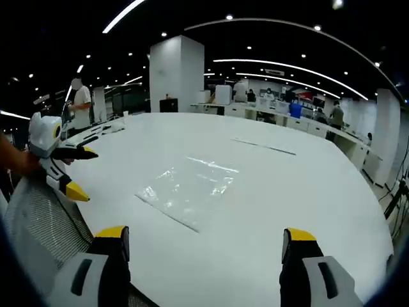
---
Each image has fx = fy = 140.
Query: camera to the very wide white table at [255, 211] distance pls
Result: 23.6 cm
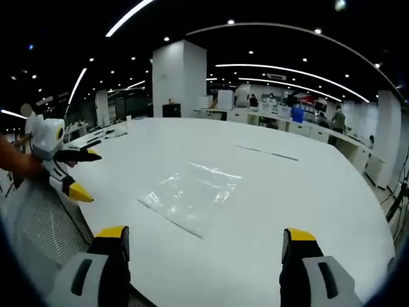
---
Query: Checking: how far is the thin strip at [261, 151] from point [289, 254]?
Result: 53.1 cm
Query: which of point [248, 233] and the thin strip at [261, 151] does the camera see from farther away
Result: The thin strip at [261, 151]
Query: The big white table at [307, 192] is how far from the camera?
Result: 28.4 cm
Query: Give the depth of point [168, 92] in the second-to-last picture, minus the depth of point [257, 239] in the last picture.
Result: 229.0 cm
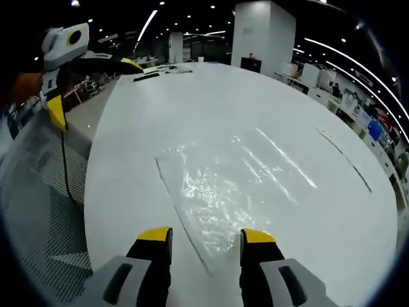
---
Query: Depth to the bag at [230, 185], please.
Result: 17.2 cm
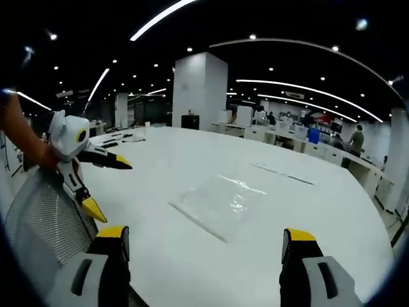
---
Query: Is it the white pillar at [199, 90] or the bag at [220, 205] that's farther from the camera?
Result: The white pillar
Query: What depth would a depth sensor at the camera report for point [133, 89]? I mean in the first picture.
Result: 424.2 cm
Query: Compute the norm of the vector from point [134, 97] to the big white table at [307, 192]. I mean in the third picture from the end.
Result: 600.5 cm
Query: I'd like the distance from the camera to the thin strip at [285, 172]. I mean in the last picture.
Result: 52.2 cm
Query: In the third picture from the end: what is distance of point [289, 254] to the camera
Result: 6.1 cm
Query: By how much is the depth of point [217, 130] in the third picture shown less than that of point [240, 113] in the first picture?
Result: 203.7 cm
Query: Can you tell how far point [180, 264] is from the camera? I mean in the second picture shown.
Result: 15.0 cm
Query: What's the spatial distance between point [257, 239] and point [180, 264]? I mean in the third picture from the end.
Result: 12.8 cm
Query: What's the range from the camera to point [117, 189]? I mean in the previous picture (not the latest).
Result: 15.7 cm
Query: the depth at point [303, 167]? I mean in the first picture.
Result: 37.8 cm
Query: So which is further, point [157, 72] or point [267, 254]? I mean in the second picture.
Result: Point [157, 72]
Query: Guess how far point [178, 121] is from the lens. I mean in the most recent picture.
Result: 295.9 cm
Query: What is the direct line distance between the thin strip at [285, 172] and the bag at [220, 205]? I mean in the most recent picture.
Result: 38.5 cm
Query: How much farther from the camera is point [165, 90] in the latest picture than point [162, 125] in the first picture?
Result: 379.8 cm
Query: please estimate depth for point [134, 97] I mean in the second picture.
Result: 452.6 cm
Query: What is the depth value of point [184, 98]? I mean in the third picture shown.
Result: 37.1 cm
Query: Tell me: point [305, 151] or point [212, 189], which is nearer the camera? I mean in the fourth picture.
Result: Point [212, 189]
